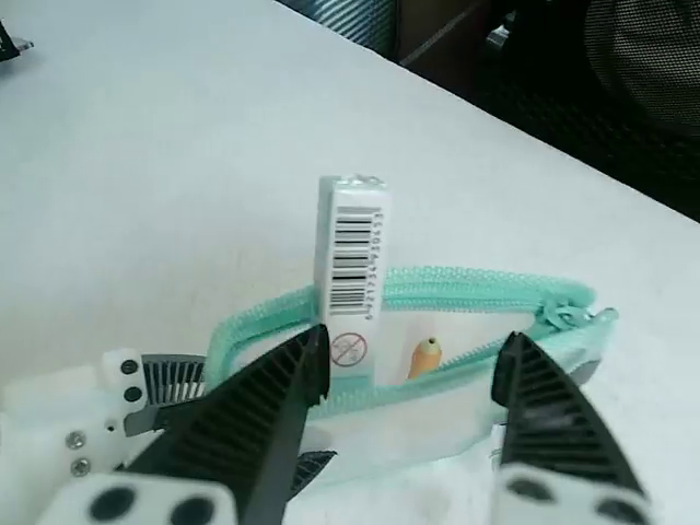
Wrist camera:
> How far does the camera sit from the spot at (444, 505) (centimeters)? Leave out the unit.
29.3
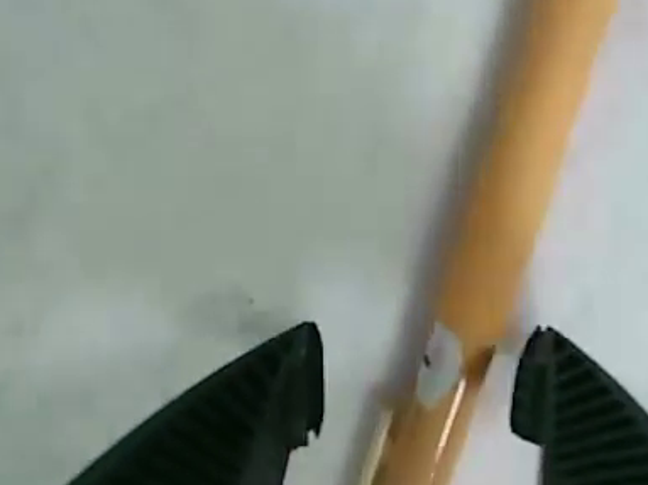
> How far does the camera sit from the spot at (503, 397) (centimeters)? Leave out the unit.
16.5
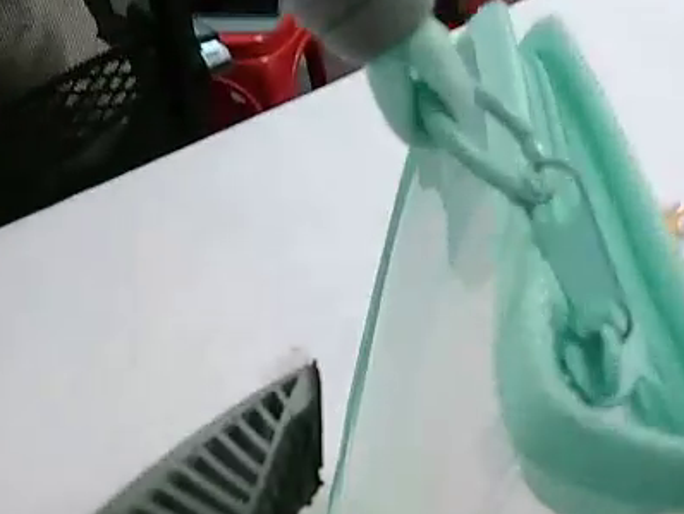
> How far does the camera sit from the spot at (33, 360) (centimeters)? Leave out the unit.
38.8
